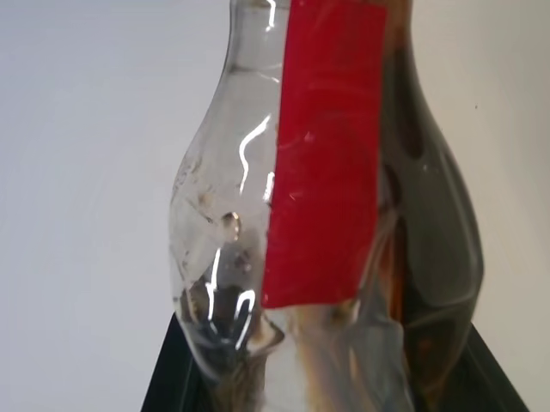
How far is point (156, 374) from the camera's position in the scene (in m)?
0.06

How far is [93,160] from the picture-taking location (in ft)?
1.18

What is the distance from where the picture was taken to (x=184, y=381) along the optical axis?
0.06m

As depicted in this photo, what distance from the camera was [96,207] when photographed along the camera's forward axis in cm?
35.5

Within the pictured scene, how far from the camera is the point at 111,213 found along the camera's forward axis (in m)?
0.35

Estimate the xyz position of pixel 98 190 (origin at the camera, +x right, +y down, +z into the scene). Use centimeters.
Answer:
(-18.8, -1.9, 35.6)

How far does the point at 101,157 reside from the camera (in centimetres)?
36.0

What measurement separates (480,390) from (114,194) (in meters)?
0.36

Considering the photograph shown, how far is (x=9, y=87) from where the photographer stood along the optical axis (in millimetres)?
374

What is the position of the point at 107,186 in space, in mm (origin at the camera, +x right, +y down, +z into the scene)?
(-177, -22, 356)

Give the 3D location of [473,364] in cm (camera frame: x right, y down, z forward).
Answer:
(3.9, 3.1, 6.5)

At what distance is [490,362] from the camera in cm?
6.7

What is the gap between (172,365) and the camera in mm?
63
